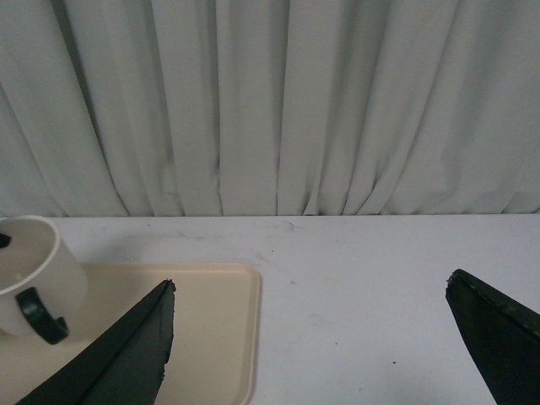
Check whether the plate at (212, 338) sits less than 60 cm away from the jaw tips. Answer in JSON.
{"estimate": true}

